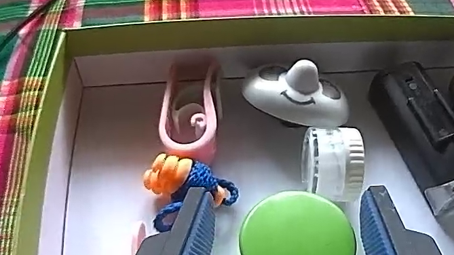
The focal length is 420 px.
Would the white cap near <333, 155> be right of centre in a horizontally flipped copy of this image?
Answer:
no
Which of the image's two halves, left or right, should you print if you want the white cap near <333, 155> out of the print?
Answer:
left
